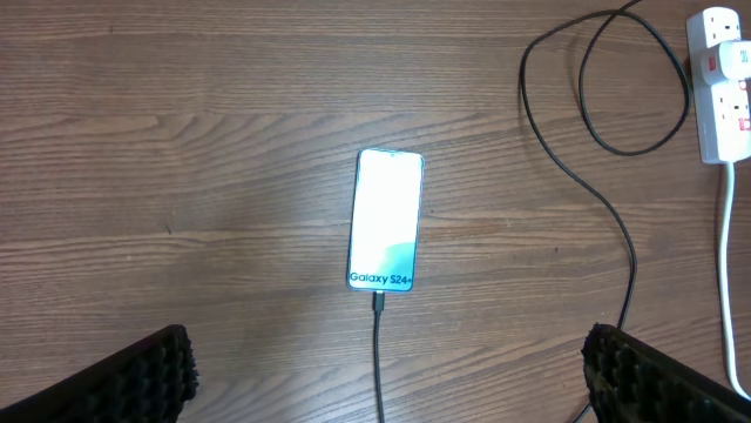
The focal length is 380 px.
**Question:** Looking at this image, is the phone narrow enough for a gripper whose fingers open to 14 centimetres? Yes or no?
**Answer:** yes

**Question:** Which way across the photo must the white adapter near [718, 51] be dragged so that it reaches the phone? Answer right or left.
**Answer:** left

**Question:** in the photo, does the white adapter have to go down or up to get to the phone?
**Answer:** down

